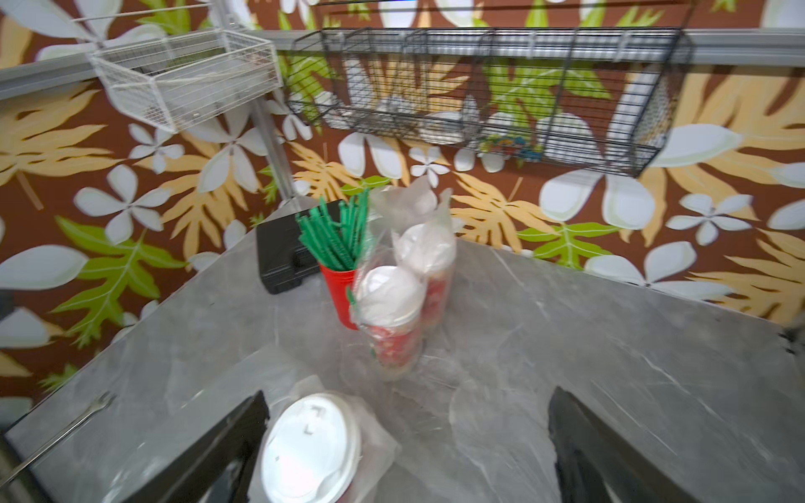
Input: Ignore everything else; how wide is the white lid at pixel (x=429, y=257)?
A. 9.2 cm B. 4.7 cm C. 17.9 cm D. 35.2 cm
Output: A. 9.2 cm
